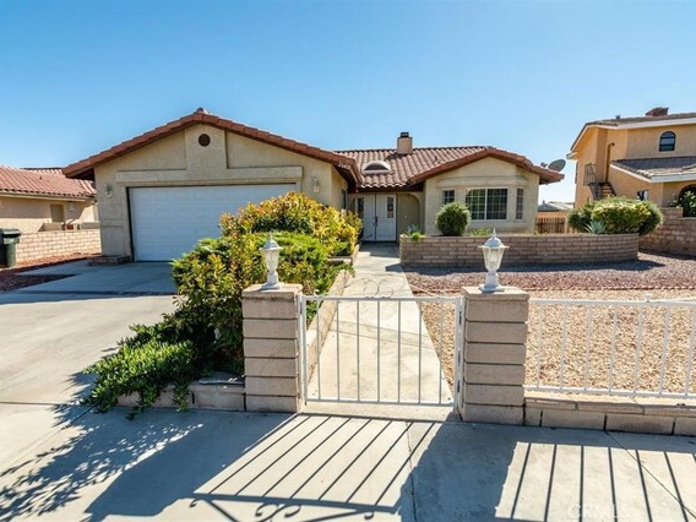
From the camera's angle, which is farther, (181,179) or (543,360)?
(181,179)

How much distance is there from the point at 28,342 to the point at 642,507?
258 inches

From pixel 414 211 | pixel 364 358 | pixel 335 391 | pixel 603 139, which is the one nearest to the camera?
pixel 335 391

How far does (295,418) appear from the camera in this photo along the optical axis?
3075 millimetres

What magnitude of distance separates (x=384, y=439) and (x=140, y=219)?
11863 mm

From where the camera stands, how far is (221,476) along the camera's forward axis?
7.90ft

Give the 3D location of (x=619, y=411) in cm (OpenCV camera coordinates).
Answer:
(209, 116, 289)

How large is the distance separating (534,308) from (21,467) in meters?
6.75

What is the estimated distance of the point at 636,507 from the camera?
7.16 feet

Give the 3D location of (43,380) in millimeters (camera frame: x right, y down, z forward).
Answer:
(-3161, 1238, 3703)

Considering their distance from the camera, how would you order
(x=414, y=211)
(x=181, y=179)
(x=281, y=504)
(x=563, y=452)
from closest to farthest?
1. (x=281, y=504)
2. (x=563, y=452)
3. (x=181, y=179)
4. (x=414, y=211)

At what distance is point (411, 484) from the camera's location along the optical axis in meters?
2.35

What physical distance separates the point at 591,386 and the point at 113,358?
4697mm

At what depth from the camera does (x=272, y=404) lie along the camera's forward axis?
315 cm

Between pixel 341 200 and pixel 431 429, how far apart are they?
38.2 ft

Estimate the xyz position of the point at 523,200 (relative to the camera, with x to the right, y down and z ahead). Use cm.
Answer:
(706, -244, 1493)

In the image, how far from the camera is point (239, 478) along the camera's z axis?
94.3 inches

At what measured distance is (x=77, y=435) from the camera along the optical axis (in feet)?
9.22

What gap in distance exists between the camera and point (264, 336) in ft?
10.1

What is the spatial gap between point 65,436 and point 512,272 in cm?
930

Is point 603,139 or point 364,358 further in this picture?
point 603,139

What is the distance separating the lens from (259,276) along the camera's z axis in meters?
3.77

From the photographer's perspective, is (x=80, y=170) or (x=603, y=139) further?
(x=603, y=139)
